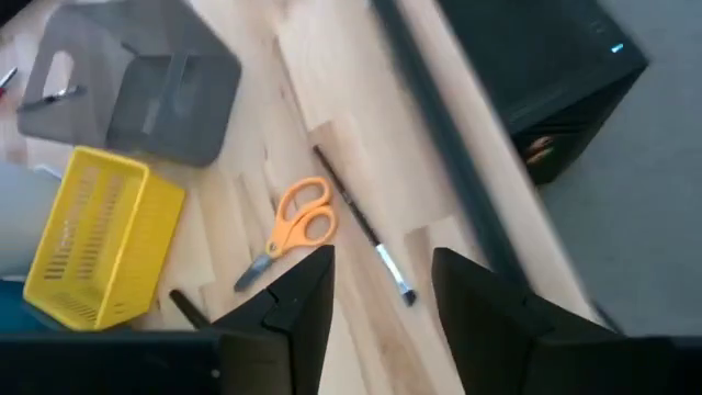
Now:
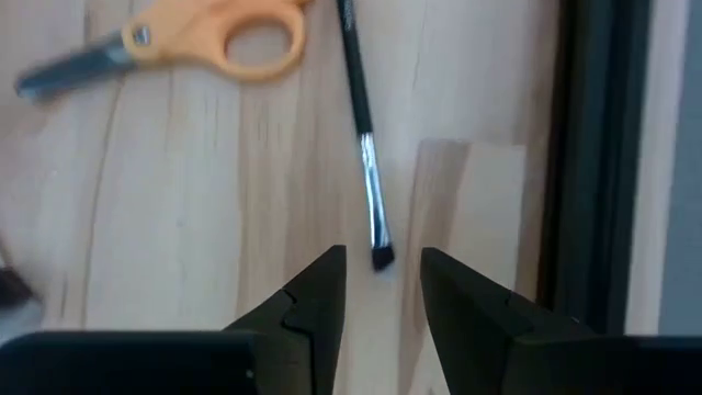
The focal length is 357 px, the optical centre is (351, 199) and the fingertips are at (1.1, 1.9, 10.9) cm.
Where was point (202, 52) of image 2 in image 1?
[297, 242]
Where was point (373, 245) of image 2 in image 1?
[402, 292]
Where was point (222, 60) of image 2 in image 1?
[306, 241]
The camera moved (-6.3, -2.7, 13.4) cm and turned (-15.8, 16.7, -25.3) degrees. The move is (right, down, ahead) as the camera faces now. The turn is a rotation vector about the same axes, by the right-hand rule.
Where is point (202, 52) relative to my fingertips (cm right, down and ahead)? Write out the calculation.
In image 1: (297, 242)
Lens distortion: small
With the camera's turn undone = (297, 242) rotated by (15.8, -16.7, 25.3) degrees = (191, 90)
Parallax in y = 90 - 52 = 38 px
Pixels from centre = 90 - 199 = -109 px
Depth = (focal length * move down - pixels from centre * move ahead) / parallax = (357 * (-2.7) - (-109) * 13.4) / 38 = (-963.9 - (-1460.6)) / 38 = 496.7 / 38 = 13.1 cm
Right of the camera = (x - centre x) * depth / focal length = (202 - 351) * 13.1 / 357 = -5.5 cm
Down from the camera = (y - centre y) * depth / focal length = (52 - 199) * 13.1 / 357 = -5.4 cm
Offset = (right, down, depth) - fingertips = (-5.5, -5.4, 13.1) - (1.1, 1.9, 10.9) = (-6.6, -7.3, 2.2) cm
Between the fingers? no
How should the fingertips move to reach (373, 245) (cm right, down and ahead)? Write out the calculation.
In image 1: (402, 292)
Lens distortion: small
With the camera's turn undone = (402, 292) rotated by (15.8, -16.7, 25.3) degrees = (277, 184)
Parallax in x = 277 - 373 = -96 px
Pixels from centre = 277 - 351 = -74 px
Depth = (focal length * move right - pixels from centre * move ahead) / parallax = (357 * (-6.3) - (-74) * 13.4) / (-96) = (-2249.1 - (-991.6)) / (-96) = -1257.5 / (-96) = 13.1 cm
Right of the camera = (x - centre x) * depth / focal length = (373 - 351) * 13.1 / 357 = 0.8 cm
Down from the camera = (y - centre y) * depth / focal length = (245 - 199) * 13.1 / 357 = 1.7 cm
Offset = (right, down, depth) - fingertips = (0.8, 1.7, 13.1) - (1.1, 1.9, 10.9) = (-0.3, -0.2, 2.2) cm
Between the fingers? no
